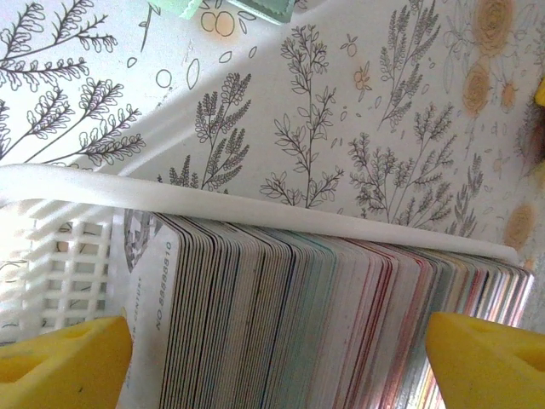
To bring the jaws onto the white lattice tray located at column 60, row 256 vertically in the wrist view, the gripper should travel 0.004 meters up.
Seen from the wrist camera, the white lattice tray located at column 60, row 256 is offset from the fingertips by 0.079 meters to the left.
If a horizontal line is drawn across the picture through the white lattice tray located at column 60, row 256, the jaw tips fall below it.
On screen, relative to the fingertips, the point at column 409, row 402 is lower.
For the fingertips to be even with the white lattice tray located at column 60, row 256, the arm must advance 0.031 meters.
